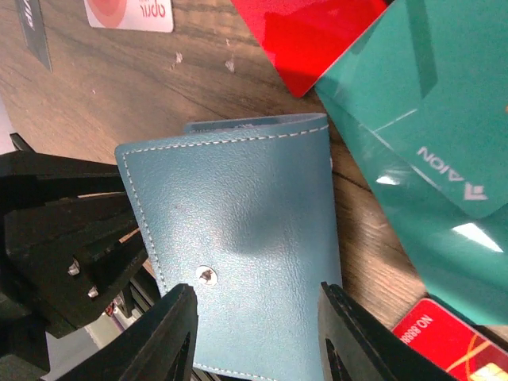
- Which sideways direction is away from the black card at x=34, y=15 for the gripper, left or right?
[a] left
[b] right
- [b] right
- which direction does the white card at x=136, y=15 need to be dragged to reach the card holder at x=232, y=196, right or left?
[a] right
[b] left
- [a] right
- Would you say the claw sits to the right of the glossy red card at x=457, y=348?
[a] Yes
[b] No
- [b] No
- Imagine the robot picked up the card holder at x=232, y=196 and placed it at the black card at x=34, y=15. Would it have moved the object closer to the camera or farther from the camera?
[a] closer
[b] farther
- [b] farther
- Measured from the camera, is the white card at x=136, y=15 closer or farther than the card holder at x=232, y=196?
[a] closer
[b] farther
- [b] farther
- What depth direction, closer to the camera or farther from it, takes the white card at x=136, y=15 to the glossy red card at x=457, y=348?
[a] closer
[b] farther
- [a] closer
